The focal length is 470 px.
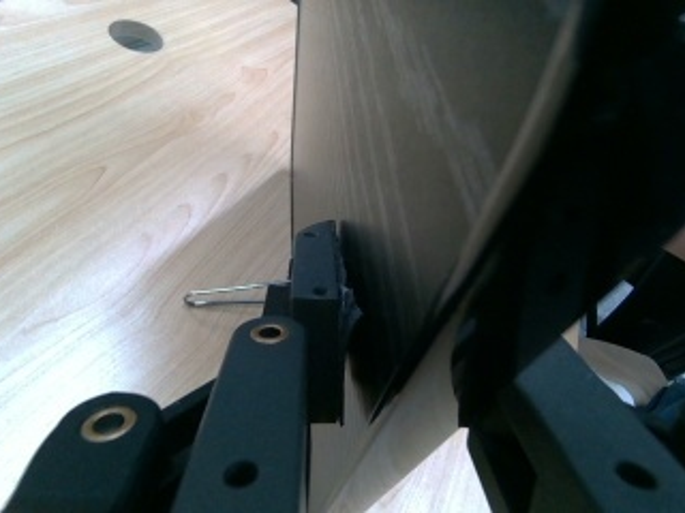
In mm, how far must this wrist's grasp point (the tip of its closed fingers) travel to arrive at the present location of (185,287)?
222

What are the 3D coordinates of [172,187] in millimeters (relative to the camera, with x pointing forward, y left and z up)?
(346, 129, 53)

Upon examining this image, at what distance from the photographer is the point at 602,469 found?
5.2 centimetres

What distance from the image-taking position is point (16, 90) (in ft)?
1.096

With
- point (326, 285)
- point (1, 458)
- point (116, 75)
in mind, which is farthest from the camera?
point (116, 75)

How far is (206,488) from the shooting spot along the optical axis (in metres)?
0.048

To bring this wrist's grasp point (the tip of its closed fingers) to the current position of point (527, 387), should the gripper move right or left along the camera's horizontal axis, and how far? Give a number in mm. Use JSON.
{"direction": "right", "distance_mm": 21}

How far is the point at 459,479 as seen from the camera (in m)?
0.313

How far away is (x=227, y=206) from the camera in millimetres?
359

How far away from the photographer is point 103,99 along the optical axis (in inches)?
14.47

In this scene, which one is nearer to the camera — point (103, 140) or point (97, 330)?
point (97, 330)

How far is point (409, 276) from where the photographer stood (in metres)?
0.068

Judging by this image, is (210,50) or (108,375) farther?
(210,50)

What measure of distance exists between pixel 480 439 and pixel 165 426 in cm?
4.8

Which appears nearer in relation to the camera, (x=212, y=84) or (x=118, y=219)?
(x=118, y=219)

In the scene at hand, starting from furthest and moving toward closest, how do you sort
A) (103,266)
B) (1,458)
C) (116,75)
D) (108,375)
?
(116,75) → (103,266) → (108,375) → (1,458)

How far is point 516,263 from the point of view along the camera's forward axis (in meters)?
0.049

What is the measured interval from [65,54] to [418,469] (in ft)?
1.392

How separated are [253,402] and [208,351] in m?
0.240

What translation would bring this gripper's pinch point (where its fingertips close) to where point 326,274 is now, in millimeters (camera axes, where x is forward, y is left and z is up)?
(-20, 8, -2)

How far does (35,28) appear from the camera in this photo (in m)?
0.379

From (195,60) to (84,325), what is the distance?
0.967 feet

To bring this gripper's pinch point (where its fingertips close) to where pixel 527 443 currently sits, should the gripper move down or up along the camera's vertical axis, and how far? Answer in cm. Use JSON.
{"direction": "down", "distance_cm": 2.3}

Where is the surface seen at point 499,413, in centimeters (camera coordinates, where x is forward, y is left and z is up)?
(7.0, -2.3, -2.3)

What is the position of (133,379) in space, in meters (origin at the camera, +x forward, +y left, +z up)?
(0.257, 0.118, -0.070)

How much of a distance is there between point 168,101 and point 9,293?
215 millimetres

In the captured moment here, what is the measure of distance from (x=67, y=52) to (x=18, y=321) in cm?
25.3
